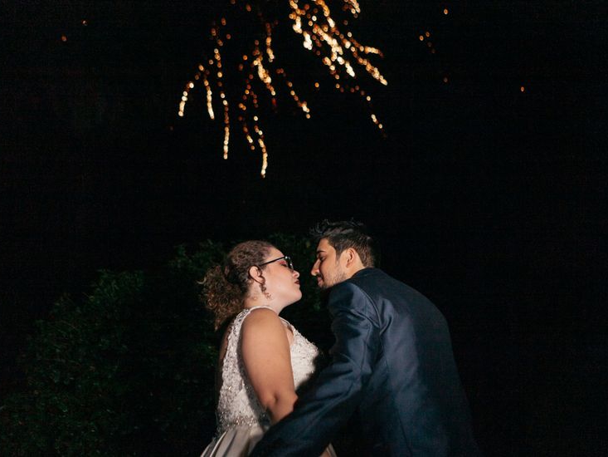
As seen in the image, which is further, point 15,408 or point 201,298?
point 15,408

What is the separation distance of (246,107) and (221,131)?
19.9 inches

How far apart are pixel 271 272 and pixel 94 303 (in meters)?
1.80

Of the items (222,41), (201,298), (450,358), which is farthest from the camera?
(222,41)

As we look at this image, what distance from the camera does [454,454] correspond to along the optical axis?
7.87 ft

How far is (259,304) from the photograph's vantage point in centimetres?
289

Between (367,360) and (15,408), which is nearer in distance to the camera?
(367,360)

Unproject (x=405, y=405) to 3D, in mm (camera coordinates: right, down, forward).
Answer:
(375, 652, 2339)

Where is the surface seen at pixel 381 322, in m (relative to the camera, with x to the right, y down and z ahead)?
(0.29, 0.35, 2.38)

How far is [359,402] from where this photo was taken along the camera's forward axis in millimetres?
2263

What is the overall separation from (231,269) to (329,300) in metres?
0.68

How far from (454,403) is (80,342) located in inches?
103

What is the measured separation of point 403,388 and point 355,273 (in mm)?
539

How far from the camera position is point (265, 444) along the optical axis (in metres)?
2.16

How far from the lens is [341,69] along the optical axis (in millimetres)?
8338

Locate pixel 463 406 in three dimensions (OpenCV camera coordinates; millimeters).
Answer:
(633, 707, 2508)

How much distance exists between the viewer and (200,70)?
8.17 m

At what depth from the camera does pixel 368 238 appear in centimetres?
281

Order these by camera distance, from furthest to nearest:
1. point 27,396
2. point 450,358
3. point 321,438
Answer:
1. point 27,396
2. point 450,358
3. point 321,438

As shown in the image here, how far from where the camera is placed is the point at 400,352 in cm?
238

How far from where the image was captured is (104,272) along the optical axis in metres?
4.32

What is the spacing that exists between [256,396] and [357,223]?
2.82 feet

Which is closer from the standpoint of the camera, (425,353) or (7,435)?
(425,353)
